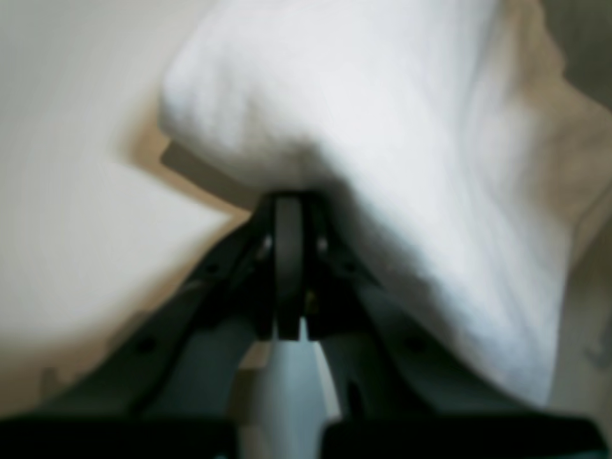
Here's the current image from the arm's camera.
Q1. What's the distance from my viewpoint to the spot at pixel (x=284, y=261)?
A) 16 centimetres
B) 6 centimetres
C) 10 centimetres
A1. C

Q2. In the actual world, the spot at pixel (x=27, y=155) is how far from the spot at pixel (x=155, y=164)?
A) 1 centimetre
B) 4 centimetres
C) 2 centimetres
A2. B

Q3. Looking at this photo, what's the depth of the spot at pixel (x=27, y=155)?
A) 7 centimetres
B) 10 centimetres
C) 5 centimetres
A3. B

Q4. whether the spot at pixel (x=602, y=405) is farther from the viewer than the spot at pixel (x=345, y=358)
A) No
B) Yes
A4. B

